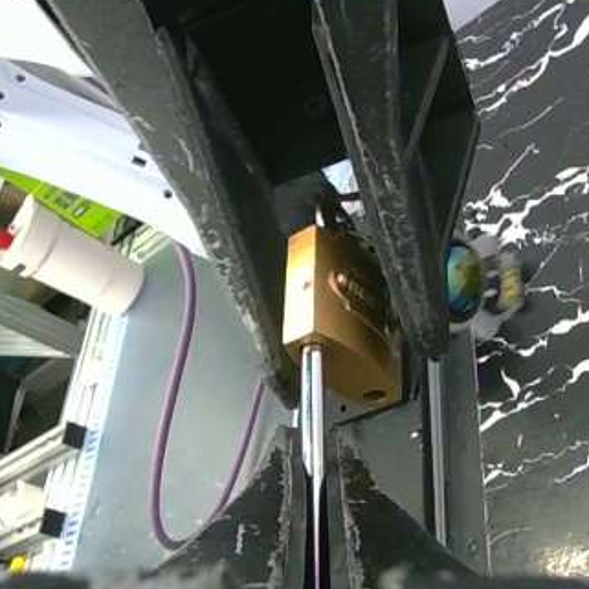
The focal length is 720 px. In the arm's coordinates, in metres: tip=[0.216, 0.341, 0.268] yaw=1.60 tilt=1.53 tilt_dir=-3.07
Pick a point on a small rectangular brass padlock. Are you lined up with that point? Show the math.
Small rectangular brass padlock: pixel (342, 318)
Going straight down, the gripper lands at: (317, 427)
Offset right in the picture ≈ 0.019 m
Offset up in the picture ≈ 0.011 m
Picture right, in the arm's axes = (cos(yaw), sin(yaw)) = (cos(1.60), sin(1.60)) = (-0.029, 1.000)
Picture up, in the arm's axes = (-sin(yaw), cos(yaw)) = (-1.000, -0.029)
Move = offset right × picture right + offset up × picture up = 0.019 × (-0.029, 1.000) + 0.011 × (-1.000, -0.029) = (-0.012, 0.019) m
New position = tip + move = (0.216, 0.341) + (-0.012, 0.019) = (0.204, 0.360) m
Length of the move = √((-0.012)² + 0.019²) = 0.022 m
Lined up (within 0.02 m)? 0.022 ≥ 0.02, so no
